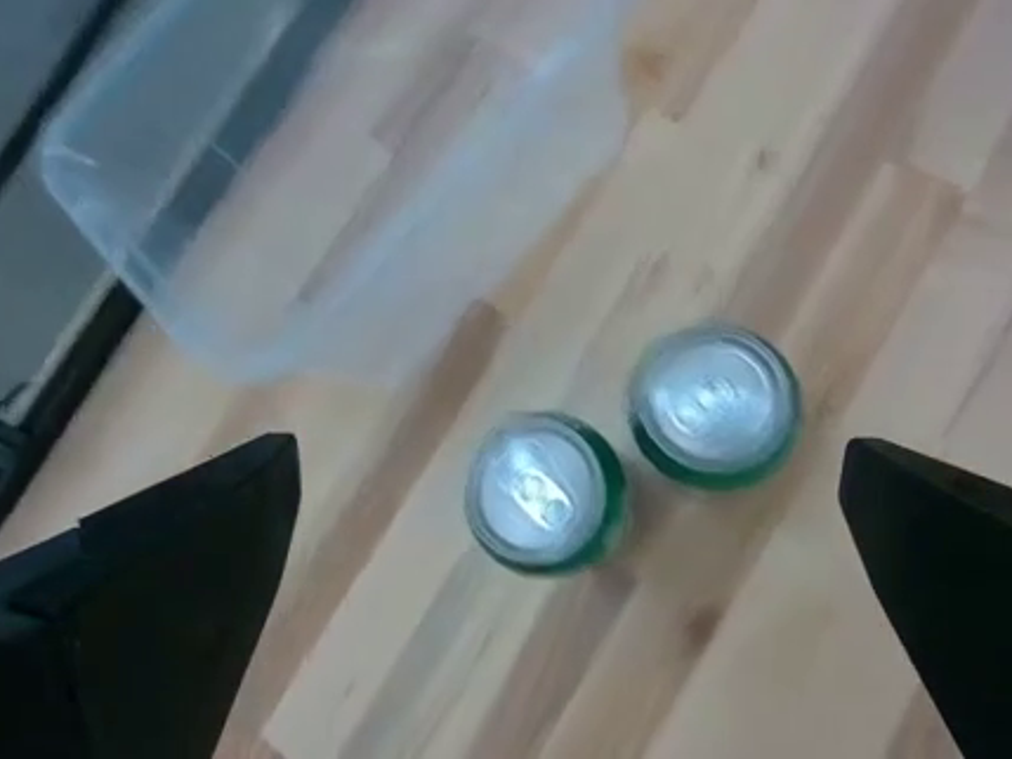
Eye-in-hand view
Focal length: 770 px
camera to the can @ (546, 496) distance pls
290 millimeters
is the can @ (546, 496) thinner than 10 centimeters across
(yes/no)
Yes
